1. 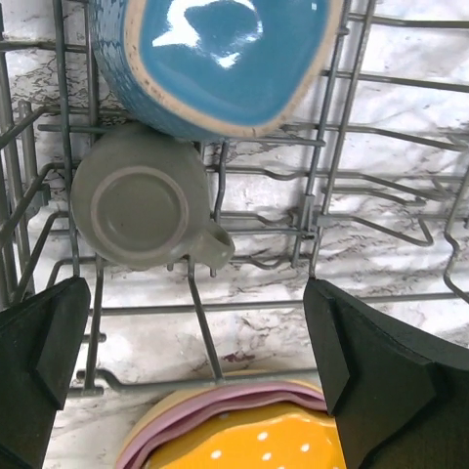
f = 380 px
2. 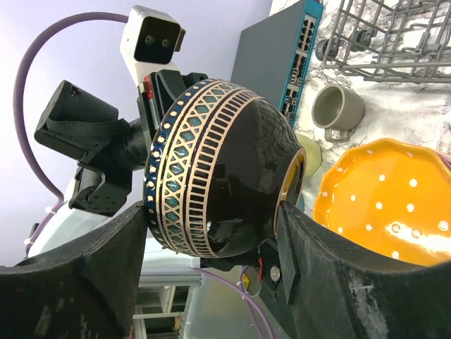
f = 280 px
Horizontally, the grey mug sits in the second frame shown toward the right.
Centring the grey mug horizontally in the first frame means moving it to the right.
